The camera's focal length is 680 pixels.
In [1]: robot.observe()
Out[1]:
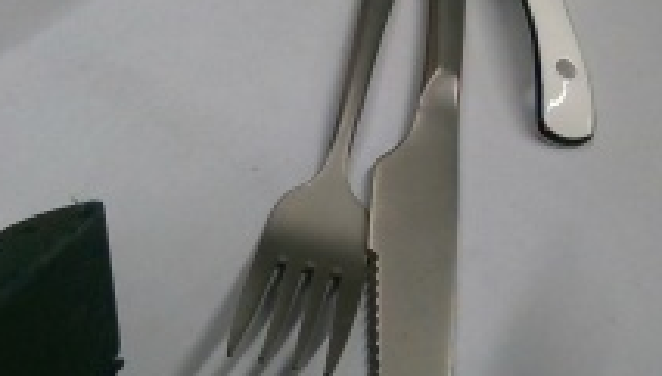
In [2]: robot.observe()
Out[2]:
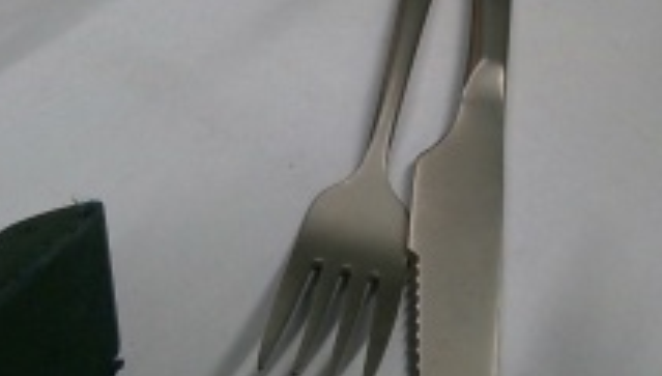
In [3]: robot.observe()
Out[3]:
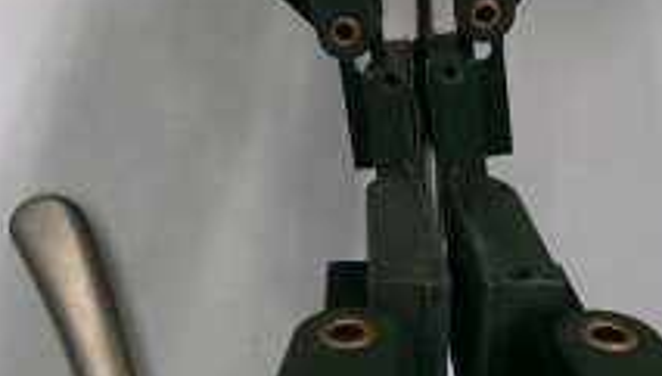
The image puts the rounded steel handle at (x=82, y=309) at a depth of 166 mm.
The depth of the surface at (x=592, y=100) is 199 mm.
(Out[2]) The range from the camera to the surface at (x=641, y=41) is 195 mm.
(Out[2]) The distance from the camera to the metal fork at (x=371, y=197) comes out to 151 mm.
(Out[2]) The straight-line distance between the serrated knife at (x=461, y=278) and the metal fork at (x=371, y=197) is 27 mm.
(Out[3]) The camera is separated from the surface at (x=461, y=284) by 87 mm.
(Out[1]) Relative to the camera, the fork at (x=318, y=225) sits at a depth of 153 mm.
